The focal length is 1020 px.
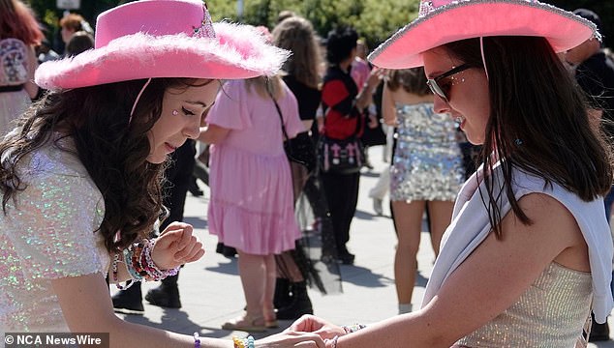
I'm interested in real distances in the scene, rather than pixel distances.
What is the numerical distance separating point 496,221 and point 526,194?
10cm

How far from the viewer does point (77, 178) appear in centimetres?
246

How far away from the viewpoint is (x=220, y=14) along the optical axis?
23.5 m

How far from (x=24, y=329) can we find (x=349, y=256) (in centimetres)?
644

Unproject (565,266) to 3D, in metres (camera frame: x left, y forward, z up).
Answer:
(-0.63, 2.50, -0.23)

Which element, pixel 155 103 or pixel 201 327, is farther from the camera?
pixel 201 327

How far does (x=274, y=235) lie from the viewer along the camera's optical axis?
255 inches

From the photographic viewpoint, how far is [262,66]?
2.89 meters

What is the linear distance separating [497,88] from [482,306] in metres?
0.54

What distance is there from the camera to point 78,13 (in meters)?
24.5

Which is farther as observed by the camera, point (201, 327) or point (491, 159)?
point (201, 327)

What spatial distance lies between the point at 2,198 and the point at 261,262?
404 cm

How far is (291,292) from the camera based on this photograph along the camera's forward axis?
22.5 ft

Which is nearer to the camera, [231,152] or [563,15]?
[563,15]

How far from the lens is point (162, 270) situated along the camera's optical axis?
2998 mm

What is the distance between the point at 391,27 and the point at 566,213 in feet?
76.0

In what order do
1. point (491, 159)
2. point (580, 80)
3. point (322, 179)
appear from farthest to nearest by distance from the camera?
1. point (322, 179)
2. point (580, 80)
3. point (491, 159)

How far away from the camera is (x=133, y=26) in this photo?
270cm

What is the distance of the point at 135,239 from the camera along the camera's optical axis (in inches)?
110

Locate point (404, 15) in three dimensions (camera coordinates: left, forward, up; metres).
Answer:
(-2.45, 25.75, 3.98)

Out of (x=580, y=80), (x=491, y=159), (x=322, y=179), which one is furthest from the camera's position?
(x=322, y=179)

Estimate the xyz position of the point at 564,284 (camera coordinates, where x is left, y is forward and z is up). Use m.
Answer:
(-0.63, 2.52, -0.27)

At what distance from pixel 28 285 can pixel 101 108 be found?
48 centimetres
